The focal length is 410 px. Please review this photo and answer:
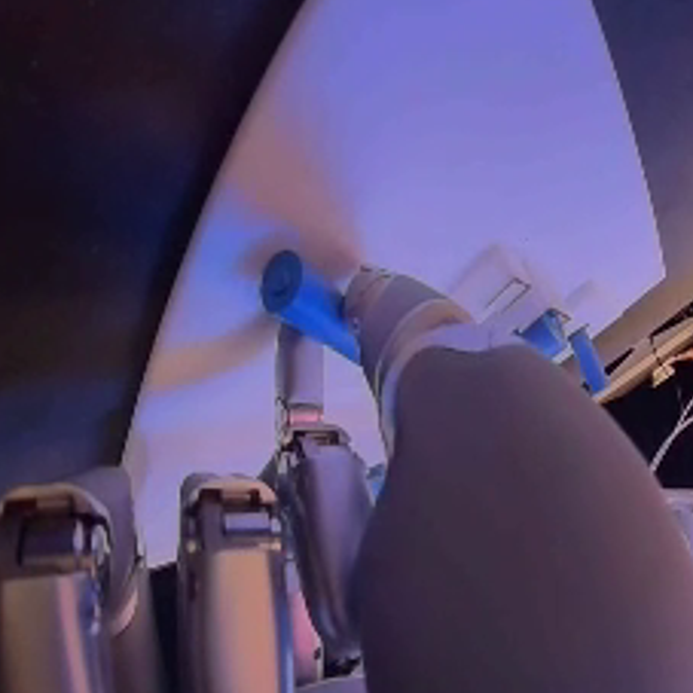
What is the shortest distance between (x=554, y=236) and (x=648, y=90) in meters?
0.067

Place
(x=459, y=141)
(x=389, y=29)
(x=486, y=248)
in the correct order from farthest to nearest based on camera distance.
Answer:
(x=486, y=248), (x=459, y=141), (x=389, y=29)

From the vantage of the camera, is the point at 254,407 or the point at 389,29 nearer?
the point at 389,29

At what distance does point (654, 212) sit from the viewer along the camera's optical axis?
0.196 meters

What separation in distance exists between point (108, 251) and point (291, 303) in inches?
1.88

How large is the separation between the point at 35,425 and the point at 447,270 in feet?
0.509

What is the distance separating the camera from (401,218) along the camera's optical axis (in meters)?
0.120

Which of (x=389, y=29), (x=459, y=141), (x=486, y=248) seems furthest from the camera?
(x=486, y=248)

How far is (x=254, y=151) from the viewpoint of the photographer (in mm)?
84

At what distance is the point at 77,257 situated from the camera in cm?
8.7

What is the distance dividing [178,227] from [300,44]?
0.149 feet

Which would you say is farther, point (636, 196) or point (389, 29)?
point (636, 196)

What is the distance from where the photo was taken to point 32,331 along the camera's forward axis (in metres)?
0.093

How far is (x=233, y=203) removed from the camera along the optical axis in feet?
0.300

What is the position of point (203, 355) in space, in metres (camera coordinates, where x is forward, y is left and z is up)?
(0.128, 0.046, -0.001)

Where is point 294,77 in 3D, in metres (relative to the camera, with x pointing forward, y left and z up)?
(0.075, 0.011, 0.042)

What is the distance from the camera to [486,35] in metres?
0.081

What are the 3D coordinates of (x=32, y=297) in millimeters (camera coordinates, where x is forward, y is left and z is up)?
(87, 78, 13)

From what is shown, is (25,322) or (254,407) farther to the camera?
(254,407)

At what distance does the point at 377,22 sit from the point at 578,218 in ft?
0.436

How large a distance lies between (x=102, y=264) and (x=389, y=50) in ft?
0.248

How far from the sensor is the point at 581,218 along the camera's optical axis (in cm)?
16.5

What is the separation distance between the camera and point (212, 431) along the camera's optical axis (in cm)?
17.0
